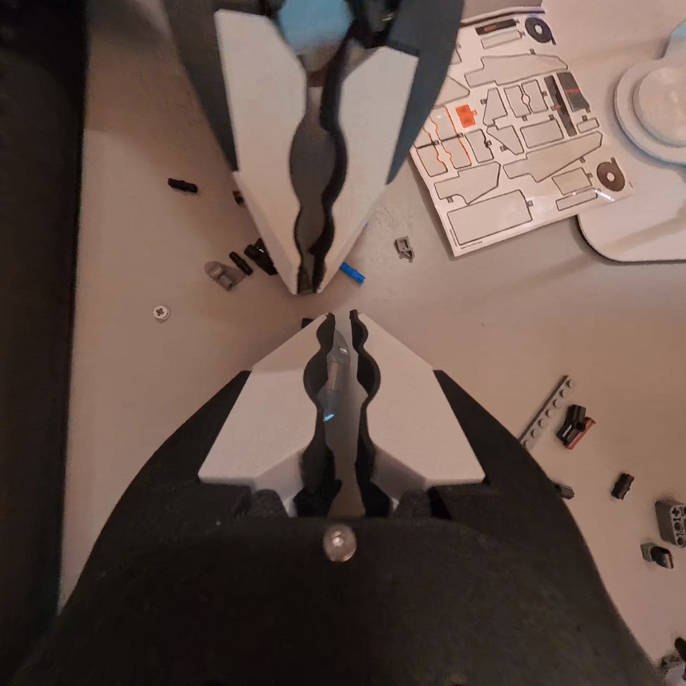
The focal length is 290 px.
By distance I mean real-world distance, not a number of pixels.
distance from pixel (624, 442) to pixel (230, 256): 27.3 cm
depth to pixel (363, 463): 16.5 cm
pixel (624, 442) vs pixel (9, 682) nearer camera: Pixel (9, 682)
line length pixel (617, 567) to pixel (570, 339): 13.8 cm
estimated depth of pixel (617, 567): 17.1 cm
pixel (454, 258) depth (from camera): 19.2 cm
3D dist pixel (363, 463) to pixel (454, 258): 14.2 cm
